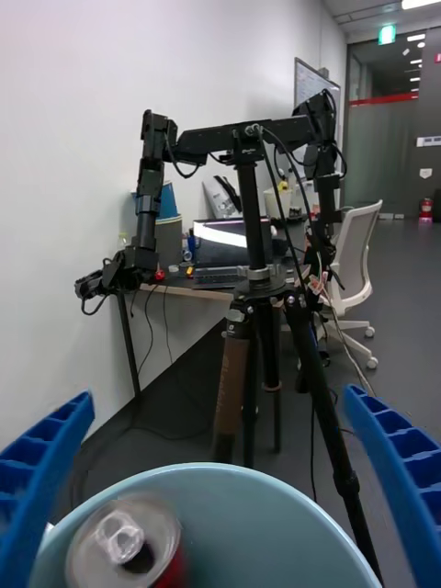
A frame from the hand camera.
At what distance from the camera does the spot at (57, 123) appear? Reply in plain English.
The camera is 4.3 ft from the spot at (57, 123).
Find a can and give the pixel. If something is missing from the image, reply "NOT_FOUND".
(124, 551)
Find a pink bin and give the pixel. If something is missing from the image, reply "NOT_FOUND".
NOT_FOUND
